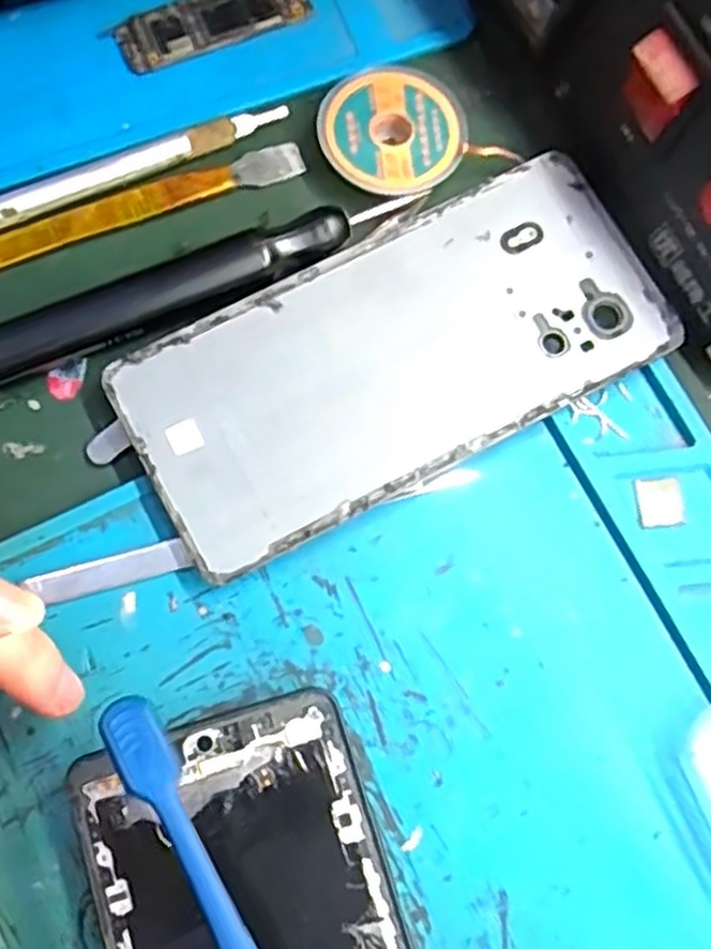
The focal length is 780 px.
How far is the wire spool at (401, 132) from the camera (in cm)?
24.5
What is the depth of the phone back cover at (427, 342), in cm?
23.5
